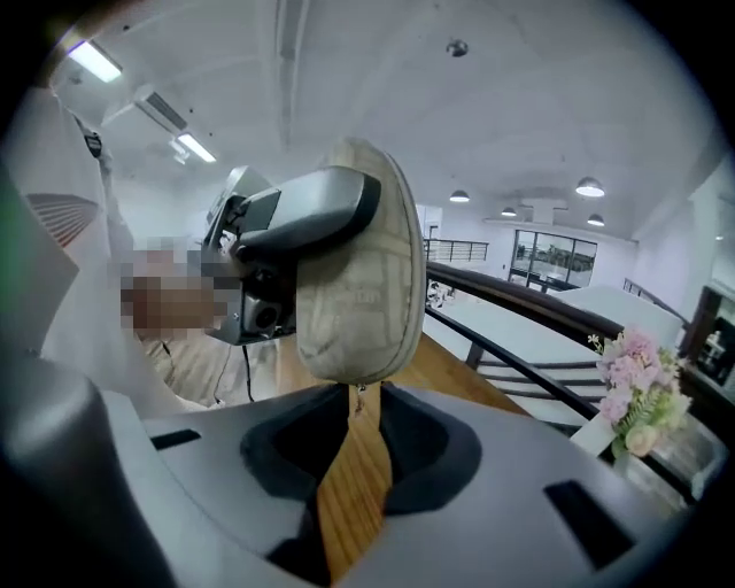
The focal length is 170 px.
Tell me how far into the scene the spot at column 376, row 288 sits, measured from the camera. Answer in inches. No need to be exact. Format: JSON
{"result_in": 3}

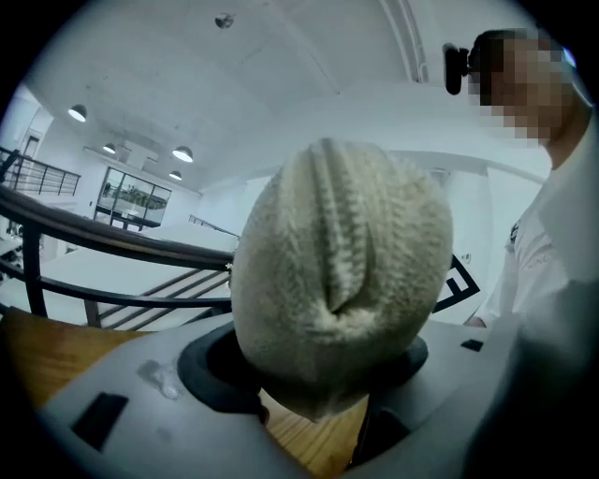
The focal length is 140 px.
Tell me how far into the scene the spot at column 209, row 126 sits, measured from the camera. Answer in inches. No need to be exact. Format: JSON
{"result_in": 99}

